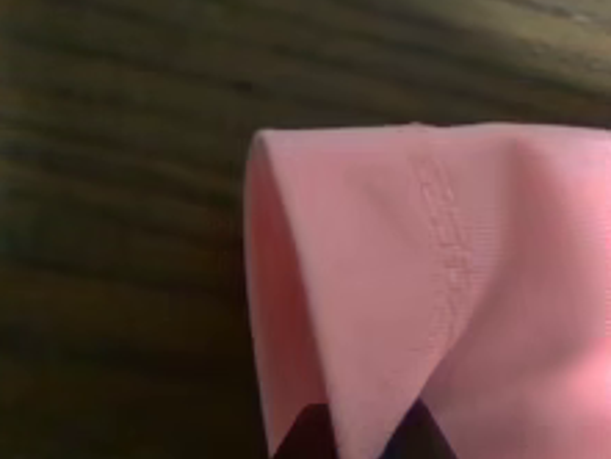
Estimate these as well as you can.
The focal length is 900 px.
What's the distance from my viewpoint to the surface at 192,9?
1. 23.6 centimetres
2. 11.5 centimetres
2
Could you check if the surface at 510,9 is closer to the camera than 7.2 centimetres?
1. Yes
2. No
2
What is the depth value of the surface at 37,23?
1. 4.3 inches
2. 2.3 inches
1
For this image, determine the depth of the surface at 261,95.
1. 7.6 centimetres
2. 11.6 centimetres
2
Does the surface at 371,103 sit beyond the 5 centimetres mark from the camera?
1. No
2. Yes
2
